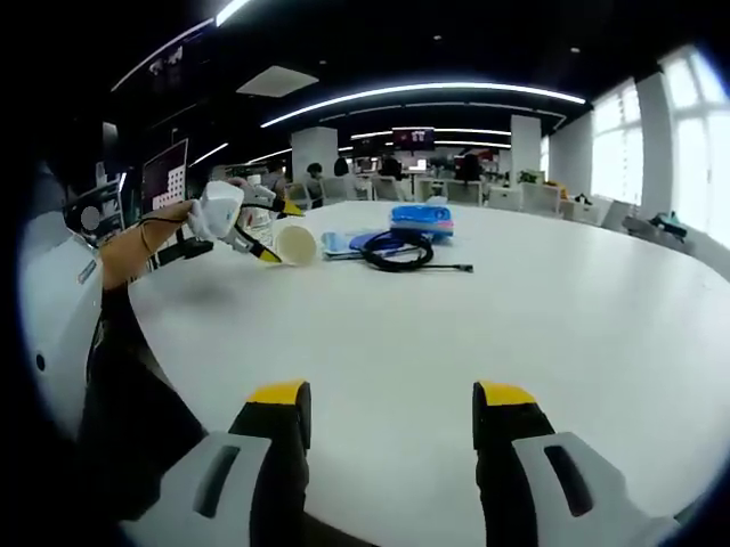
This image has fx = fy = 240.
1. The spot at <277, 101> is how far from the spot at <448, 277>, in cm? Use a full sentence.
A string stretched from the spot at <448, 277> to the spot at <277, 101> would measure 558.3 cm.
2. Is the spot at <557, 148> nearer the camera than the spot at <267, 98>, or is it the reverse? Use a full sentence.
Between the spot at <557, 148> and the spot at <267, 98>, the lens is nearest to the spot at <267, 98>.
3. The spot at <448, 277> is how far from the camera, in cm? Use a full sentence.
From the lens, the spot at <448, 277> is about 35.4 cm away.
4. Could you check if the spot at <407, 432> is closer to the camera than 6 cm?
nope
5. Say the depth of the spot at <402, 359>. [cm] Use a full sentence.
The depth at the spot at <402, 359> is 20.4 cm.
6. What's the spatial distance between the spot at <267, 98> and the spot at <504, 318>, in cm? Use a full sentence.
The distance of the spot at <267, 98> from the spot at <504, 318> is about 554.8 cm.
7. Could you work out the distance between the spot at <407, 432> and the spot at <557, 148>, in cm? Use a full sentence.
The Euclidean distance from the spot at <407, 432> to the spot at <557, 148> measures 675.6 cm.
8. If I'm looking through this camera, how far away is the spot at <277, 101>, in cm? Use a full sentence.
The distance from the camera to the spot at <277, 101> is 372.5 cm.
